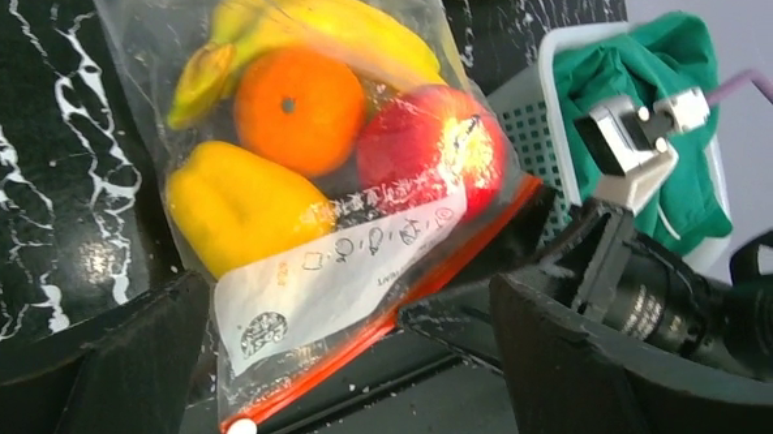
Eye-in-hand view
As the camera sees it, how much left or right, up or down, and forward or back does the red apple at column 432, row 138 need to travel to get to the food at column 299, row 102?
=> 68 mm left, 21 mm up, 13 mm forward
Would the gripper's fingertips need to travel more than 50 mm in a straight line to reach the yellow pepper?
=> yes
